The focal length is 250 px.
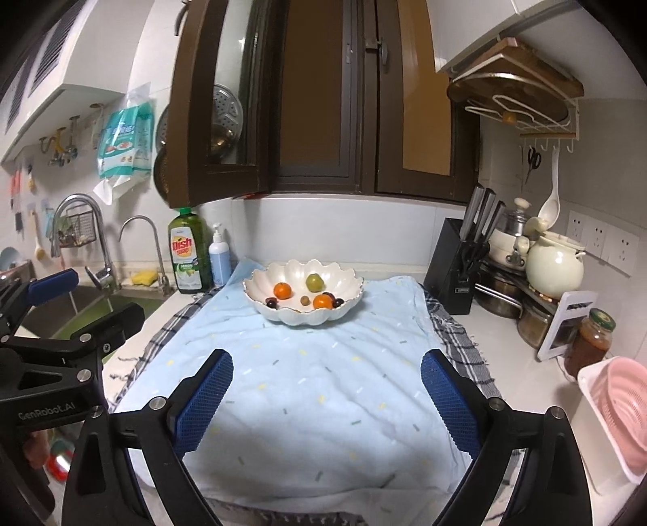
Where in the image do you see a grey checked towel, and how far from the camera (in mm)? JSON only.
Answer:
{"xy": [457, 340], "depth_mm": 481}

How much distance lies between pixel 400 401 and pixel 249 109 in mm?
732

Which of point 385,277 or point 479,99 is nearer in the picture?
point 479,99

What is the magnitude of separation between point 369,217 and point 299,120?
0.406 m

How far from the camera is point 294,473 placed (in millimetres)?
226

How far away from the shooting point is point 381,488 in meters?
0.204

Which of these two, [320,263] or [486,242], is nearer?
[486,242]

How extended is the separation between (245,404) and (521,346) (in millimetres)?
595

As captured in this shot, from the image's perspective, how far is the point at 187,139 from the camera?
338 mm

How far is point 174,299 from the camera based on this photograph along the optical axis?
61.7 centimetres

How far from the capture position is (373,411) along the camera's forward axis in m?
0.324

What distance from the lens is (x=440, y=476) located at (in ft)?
0.673

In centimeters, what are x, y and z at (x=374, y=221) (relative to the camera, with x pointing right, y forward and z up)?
(13.3, 68.4, 16.2)

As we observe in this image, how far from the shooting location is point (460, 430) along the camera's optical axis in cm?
6.9

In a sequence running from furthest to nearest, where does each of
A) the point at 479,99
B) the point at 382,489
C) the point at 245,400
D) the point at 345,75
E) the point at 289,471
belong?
the point at 345,75
the point at 479,99
the point at 245,400
the point at 289,471
the point at 382,489

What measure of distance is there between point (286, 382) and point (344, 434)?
0.444 ft

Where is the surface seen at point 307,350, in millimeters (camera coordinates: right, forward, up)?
(-37, 457, -135)

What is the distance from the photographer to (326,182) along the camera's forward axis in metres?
0.776
